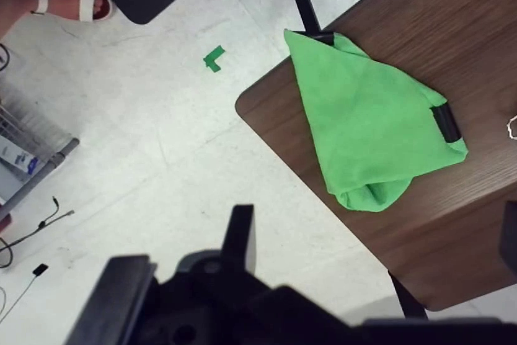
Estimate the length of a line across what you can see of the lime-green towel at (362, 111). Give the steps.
Physical span: about 15.1 cm
Opposite edges: (309, 127), (436, 91)
Span in the image = sqrt((436 - 309)^2 + (127 - 91)^2) = 132 px
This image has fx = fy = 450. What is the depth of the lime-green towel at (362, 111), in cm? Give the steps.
Depth = focal length * physical span / span in the image = 450 * 15.1 / 132 = 51.5 cm
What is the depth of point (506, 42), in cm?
46.1
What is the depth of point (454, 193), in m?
0.577
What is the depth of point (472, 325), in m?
0.096
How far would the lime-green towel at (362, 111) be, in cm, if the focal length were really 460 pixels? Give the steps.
Depth = focal length * physical span / span in the image = 460 * 15.1 / 132 = 52.6 cm
